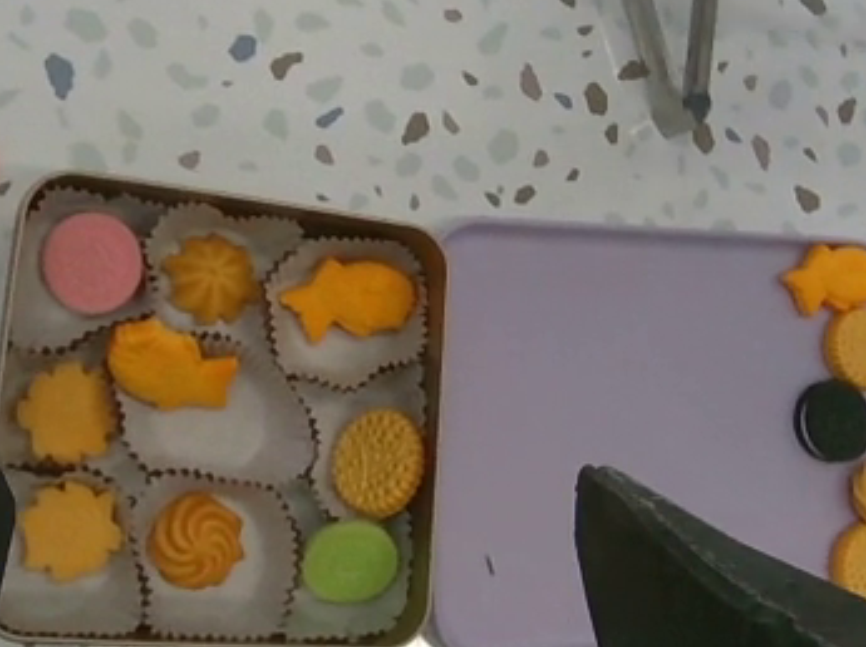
1. Rotate this picture by 180°. Which side is the orange fish at pixel (x=842, y=279) on relative to the swirl at pixel (x=194, y=542), right or left?
left
2. If the swirl at pixel (x=194, y=542) drifted to the right in the image and the orange fish at pixel (x=842, y=279) didn't move, would the two get closer horizontally?
yes
3. Which half, top or bottom, does the orange cookie at pixel (x=859, y=342) occupy after the frame is given a three-quarter turn clockwise?
top
4. If you counted objects on each side of the photo's vertical midline, which side's count, right or left, would leave out the orange cookie at pixel (x=859, y=342)?
left
5. Where should a robot be, right or left of the purple tray at pixel (x=653, y=354), to pull it away from the side edge of the picture it's nearest?
left
